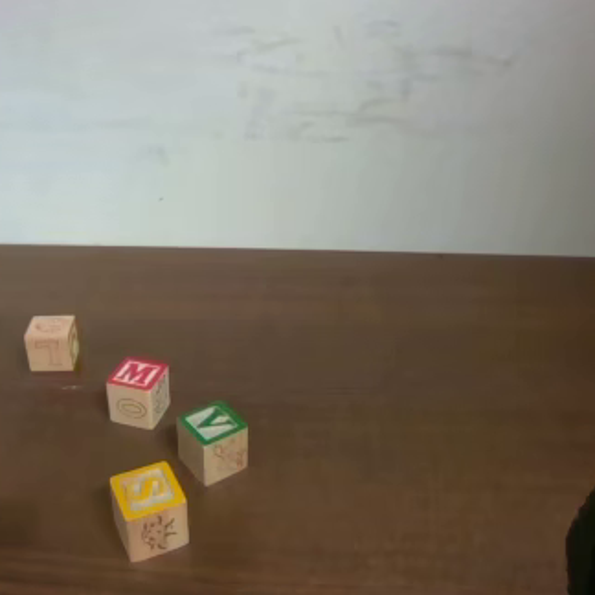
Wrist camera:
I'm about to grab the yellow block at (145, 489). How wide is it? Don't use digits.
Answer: three centimetres
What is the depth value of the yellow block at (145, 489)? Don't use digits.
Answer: twenty-nine centimetres
